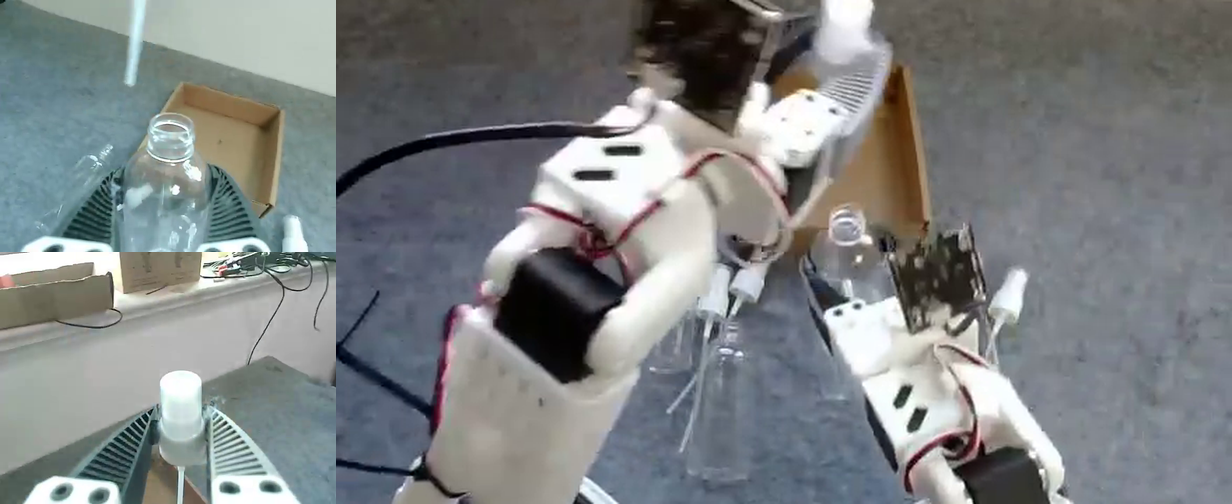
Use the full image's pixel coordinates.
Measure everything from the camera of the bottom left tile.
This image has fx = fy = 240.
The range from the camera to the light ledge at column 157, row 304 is 47.3 cm.
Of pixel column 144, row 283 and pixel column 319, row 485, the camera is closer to pixel column 319, row 485.
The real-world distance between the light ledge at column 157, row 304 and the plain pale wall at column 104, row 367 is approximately 16.6 cm.
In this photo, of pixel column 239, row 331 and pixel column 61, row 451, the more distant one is pixel column 239, row 331.
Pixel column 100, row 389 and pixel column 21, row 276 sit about 24.4 cm from each other.
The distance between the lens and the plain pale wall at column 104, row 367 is 48.5 cm.
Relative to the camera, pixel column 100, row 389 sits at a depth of 49.8 cm.
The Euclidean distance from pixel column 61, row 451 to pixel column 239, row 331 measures 54.0 cm.
